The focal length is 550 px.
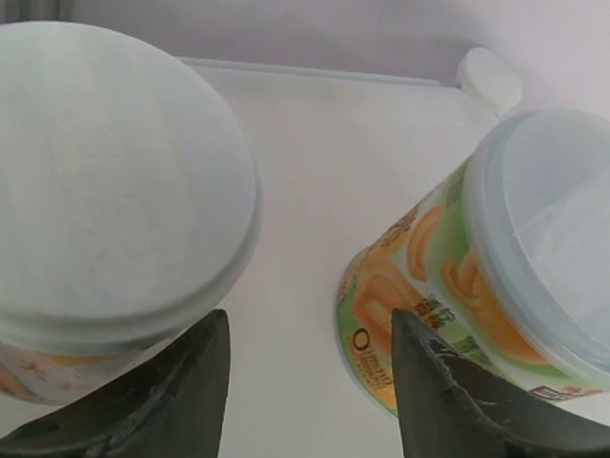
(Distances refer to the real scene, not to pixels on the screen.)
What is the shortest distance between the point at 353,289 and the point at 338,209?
0.129 ft

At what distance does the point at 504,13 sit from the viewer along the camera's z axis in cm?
27.4

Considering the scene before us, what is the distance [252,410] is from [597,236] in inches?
4.17

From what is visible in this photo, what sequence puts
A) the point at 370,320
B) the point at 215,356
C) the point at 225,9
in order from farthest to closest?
the point at 225,9, the point at 370,320, the point at 215,356

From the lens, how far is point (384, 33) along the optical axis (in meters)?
0.312

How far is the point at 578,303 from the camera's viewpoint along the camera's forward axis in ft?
0.381

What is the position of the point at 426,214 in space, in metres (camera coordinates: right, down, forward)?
(0.033, -0.004, 0.148)

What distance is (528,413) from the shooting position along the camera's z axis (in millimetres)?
77

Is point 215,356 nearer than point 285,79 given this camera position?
Yes

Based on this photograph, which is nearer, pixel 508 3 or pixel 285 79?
pixel 285 79

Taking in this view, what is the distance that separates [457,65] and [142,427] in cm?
27.8

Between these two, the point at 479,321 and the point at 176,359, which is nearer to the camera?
the point at 176,359

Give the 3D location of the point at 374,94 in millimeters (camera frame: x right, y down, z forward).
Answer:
(31, -59, 244)

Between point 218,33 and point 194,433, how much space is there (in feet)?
1.038

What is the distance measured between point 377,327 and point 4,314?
10.8cm

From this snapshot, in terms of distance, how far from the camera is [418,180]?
0.764 feet

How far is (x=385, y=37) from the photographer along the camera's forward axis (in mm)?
314

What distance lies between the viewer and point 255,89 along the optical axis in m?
0.217

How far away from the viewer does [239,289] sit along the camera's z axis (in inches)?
7.06

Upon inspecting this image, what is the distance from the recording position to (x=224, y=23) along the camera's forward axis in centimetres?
36.2

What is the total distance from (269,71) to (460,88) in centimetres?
10.3

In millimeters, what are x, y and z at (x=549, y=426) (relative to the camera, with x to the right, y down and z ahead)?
(32, 26, 70)

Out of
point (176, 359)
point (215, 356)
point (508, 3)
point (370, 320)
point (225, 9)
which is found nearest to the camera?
point (176, 359)
